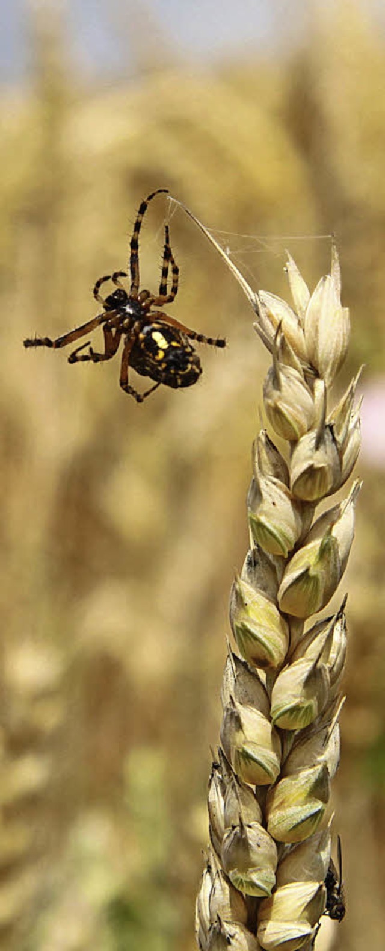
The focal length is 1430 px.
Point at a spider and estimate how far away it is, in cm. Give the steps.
Pixel: (140, 325)
Edge pixels: (142, 202), (151, 392)
Size in the image = √((151 - 142)² + (392 - 202)²) = 190 px
Physical size ≈ 2.1 cm
Distance from the camera = focal length × physical size / size in the image = 1430 × 2.1 / 190 = 15.8 cm
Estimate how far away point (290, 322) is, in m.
0.104
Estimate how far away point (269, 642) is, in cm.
10.0
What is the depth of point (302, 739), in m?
0.100
